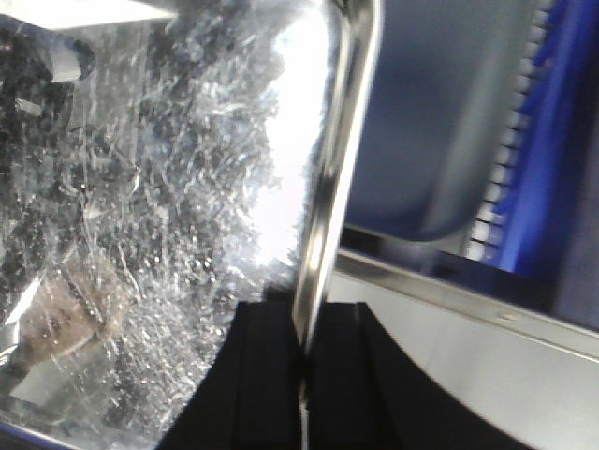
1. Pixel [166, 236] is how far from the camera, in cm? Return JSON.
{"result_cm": 14.4}
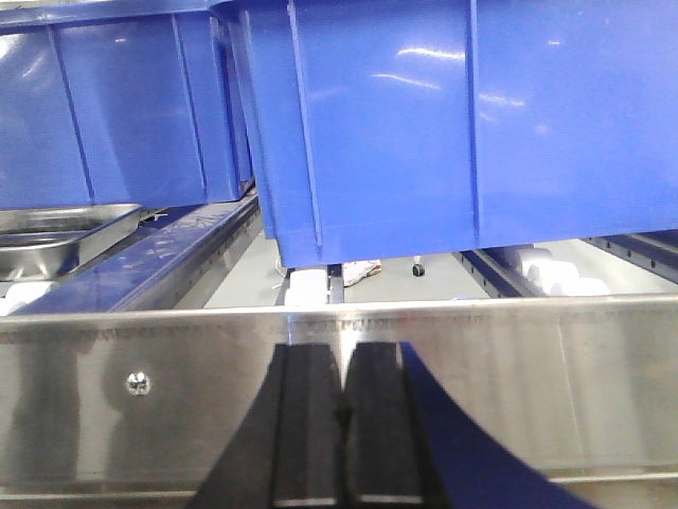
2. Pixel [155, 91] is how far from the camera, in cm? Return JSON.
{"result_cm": 48.2}
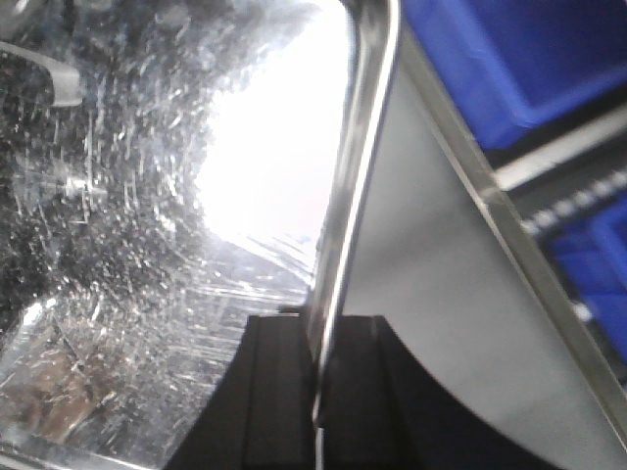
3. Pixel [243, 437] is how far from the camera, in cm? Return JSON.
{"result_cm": 7.1}
